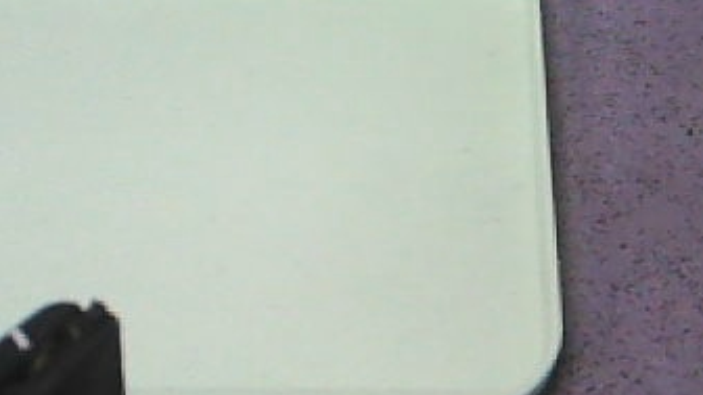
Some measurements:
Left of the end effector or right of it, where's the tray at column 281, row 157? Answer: The answer is left.
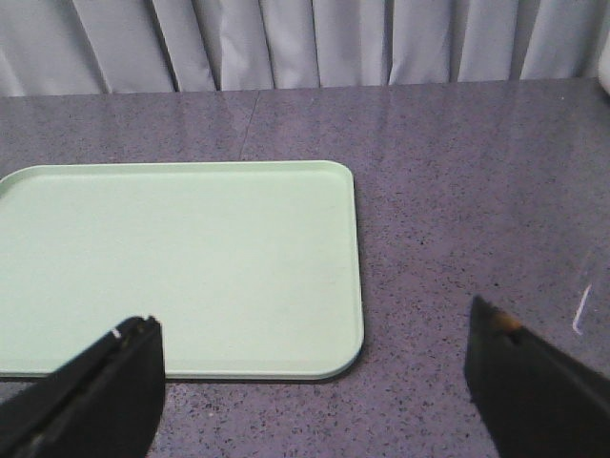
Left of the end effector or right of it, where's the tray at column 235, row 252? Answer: The answer is left.
